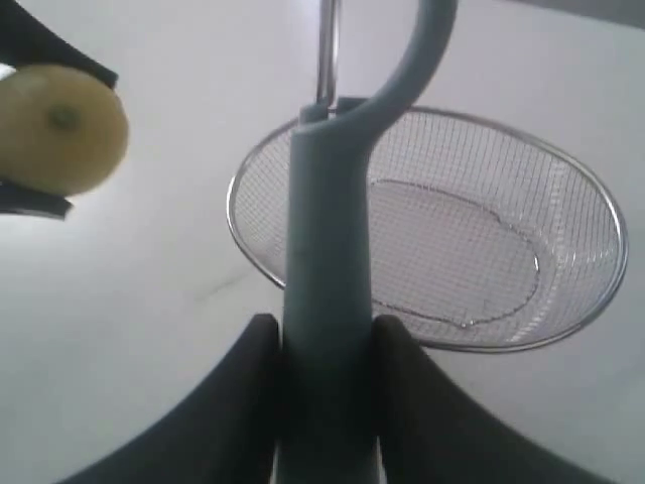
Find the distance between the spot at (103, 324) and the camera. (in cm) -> 44.4 cm
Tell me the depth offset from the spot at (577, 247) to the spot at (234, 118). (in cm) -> 20.1 cm
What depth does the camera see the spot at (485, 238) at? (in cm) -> 40.8 cm
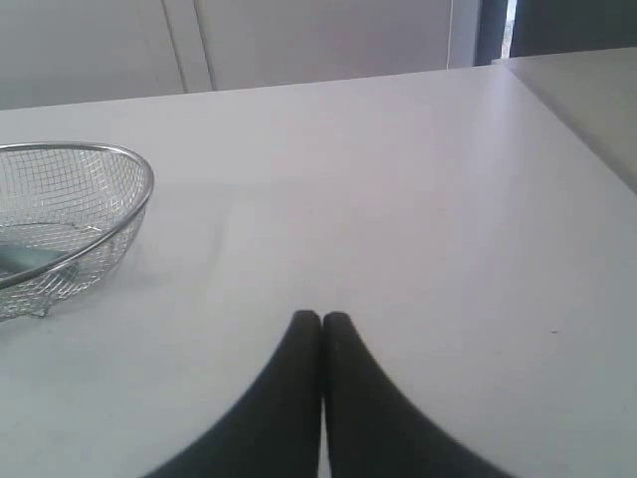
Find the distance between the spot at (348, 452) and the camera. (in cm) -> 6.6 cm
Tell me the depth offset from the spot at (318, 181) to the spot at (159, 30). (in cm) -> 60.3 cm
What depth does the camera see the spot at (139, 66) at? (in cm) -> 111.9 cm
